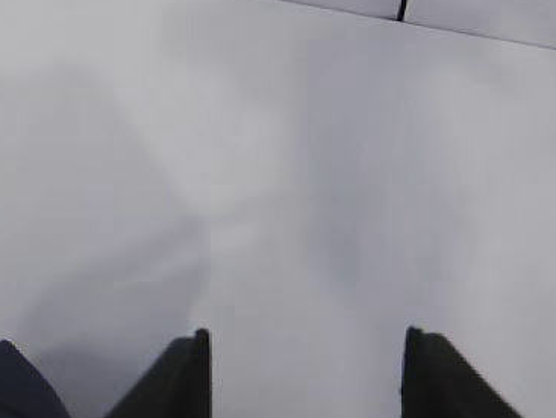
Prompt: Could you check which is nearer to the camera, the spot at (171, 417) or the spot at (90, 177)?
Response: spot at (171, 417)

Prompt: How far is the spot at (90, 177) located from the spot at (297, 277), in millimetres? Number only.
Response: 116

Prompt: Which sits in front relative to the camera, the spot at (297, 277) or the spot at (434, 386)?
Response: spot at (434, 386)

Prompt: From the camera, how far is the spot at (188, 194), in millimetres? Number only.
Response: 371

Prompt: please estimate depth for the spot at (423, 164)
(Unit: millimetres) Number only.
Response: 373

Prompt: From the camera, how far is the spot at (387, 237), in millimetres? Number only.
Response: 358

